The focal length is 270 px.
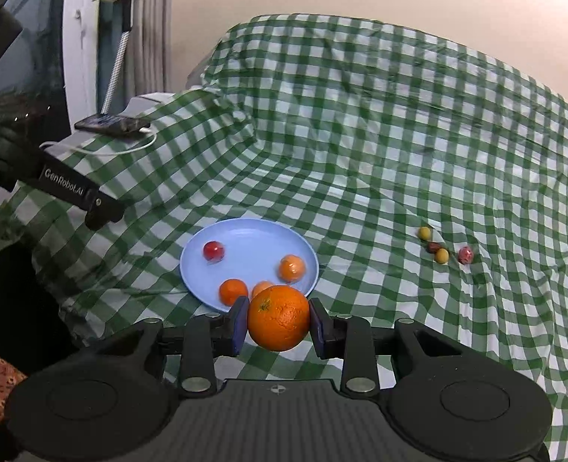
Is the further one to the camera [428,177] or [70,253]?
[428,177]

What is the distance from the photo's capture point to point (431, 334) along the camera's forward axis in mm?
77

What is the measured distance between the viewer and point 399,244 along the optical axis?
1.629 ft

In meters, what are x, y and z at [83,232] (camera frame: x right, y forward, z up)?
(-0.280, 0.319, 0.000)

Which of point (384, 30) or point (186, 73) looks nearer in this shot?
point (384, 30)

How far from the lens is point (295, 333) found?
120mm

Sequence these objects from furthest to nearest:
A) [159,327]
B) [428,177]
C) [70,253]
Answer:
[428,177] > [70,253] > [159,327]

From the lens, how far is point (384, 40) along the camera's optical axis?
56.7 cm

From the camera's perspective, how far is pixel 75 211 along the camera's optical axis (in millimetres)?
300

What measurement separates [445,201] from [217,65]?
729 mm

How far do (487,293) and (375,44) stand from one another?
24.76 inches

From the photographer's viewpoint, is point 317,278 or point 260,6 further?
point 260,6

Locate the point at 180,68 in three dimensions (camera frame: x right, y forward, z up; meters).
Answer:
(-0.428, 0.972, 0.684)

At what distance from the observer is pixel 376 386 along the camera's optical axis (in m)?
0.056

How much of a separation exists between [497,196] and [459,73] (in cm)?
33.1

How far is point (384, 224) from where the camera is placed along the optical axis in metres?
0.545

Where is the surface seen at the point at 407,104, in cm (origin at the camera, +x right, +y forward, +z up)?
(31.3, 60.9, 32.1)

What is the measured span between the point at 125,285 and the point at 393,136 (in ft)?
2.169

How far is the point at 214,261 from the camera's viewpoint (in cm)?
40.4

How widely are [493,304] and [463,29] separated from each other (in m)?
0.760

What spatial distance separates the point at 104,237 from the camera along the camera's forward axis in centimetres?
35.3

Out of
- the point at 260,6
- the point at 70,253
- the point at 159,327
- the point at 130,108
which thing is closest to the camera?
the point at 159,327

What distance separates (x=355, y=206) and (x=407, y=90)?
0.343 meters
